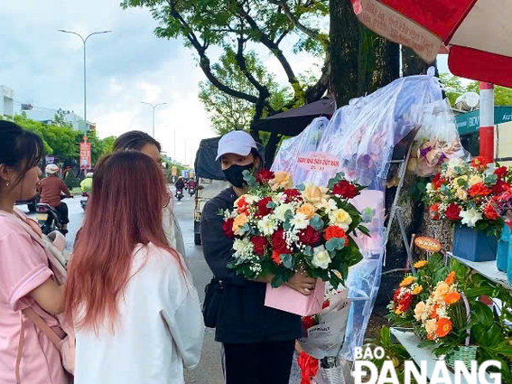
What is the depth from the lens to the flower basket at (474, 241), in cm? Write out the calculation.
Edges: (452, 243), (497, 243)
Real size parallel to the image plane ≈ 26.2 cm
Apparent size = 497 - 452 = 45 px
Focal length ≈ 490 px
Depth = focal length · real size / apparent size = 490 · 26.2 / 45 = 285.3 cm
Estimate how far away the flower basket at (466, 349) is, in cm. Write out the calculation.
Edges: (465, 296), (451, 368)
Real size parallel to the image plane ≈ 33.6 cm
Apparent size = √((465 - 451)² + (368 - 296)²) = 73 px
Depth = focal length · real size / apparent size = 490 · 33.6 / 73 = 225.5 cm
